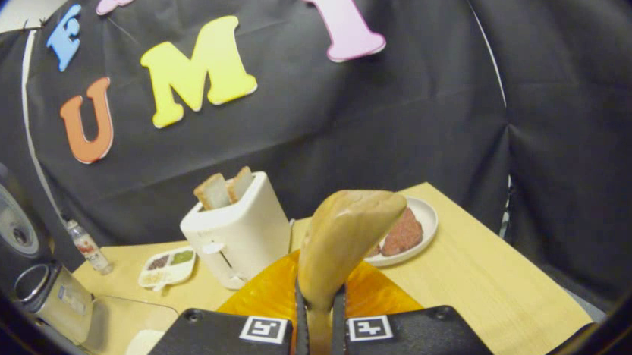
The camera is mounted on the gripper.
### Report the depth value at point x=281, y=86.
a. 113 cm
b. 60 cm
b. 60 cm

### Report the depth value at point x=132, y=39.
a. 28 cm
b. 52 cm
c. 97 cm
b. 52 cm

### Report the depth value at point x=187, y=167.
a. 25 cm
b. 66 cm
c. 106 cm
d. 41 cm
b. 66 cm

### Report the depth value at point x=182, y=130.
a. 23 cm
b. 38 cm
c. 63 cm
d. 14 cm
c. 63 cm

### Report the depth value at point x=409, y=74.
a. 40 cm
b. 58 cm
b. 58 cm

